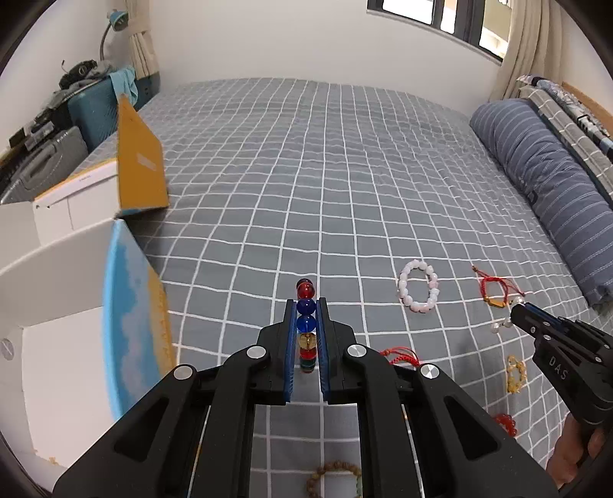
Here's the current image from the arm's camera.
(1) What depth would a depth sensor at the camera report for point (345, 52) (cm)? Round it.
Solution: 72 cm.
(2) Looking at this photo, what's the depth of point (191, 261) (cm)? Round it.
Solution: 28 cm.
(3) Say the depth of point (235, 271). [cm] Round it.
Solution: 27 cm.
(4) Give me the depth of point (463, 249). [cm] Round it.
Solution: 33 cm.
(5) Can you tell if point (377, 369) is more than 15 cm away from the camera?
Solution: Nope.
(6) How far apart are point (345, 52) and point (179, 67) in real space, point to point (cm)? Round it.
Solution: 78 cm.
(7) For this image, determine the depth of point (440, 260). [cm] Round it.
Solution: 31 cm.
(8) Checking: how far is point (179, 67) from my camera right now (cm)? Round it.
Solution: 75 cm.
